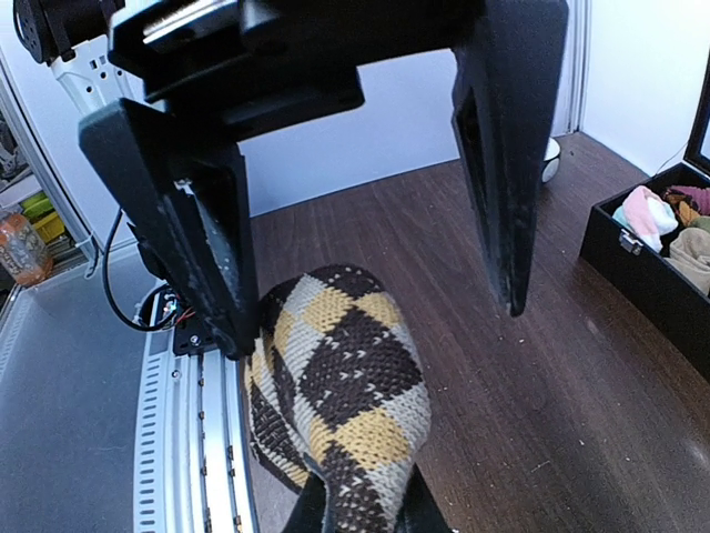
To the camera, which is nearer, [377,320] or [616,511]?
[377,320]

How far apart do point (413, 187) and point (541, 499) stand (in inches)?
18.41

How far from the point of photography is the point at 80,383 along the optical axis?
15.25 inches

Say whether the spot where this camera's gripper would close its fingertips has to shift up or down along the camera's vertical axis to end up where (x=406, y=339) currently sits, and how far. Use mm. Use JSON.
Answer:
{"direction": "up", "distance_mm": 36}

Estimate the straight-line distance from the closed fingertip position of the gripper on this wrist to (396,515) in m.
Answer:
0.033

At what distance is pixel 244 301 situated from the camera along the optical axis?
108 millimetres

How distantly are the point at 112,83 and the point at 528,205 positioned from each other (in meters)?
0.356

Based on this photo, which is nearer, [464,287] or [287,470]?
[287,470]

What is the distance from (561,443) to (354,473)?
292 millimetres

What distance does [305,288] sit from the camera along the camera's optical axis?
106 millimetres

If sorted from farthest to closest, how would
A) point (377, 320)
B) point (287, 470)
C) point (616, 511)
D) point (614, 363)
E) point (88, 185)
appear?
point (88, 185)
point (614, 363)
point (616, 511)
point (287, 470)
point (377, 320)

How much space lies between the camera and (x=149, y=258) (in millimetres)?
374

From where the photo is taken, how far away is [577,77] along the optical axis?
2.022ft

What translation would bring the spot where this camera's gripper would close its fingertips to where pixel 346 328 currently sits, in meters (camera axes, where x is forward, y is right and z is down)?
(-0.002, -0.005, -0.039)

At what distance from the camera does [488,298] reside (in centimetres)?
39.8

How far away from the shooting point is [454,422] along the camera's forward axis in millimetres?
305

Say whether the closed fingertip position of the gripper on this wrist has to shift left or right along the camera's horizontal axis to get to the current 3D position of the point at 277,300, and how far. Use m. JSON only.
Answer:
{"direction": "left", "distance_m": 0.027}

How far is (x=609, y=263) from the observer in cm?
37.1

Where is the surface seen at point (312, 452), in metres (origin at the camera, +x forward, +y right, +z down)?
(0.076, -0.011, 0.042)

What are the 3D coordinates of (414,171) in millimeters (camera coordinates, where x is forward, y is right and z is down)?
(616, 90, -154)

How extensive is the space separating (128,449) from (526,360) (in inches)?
16.70

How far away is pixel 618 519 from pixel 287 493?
28.0 cm

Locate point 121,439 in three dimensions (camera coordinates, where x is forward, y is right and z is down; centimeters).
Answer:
(32.5, -26.3, 19.3)

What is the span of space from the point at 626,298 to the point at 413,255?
269 millimetres

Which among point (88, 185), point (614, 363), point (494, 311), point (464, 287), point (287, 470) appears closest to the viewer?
point (287, 470)

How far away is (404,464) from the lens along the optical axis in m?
0.066

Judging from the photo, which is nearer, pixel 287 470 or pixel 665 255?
pixel 287 470
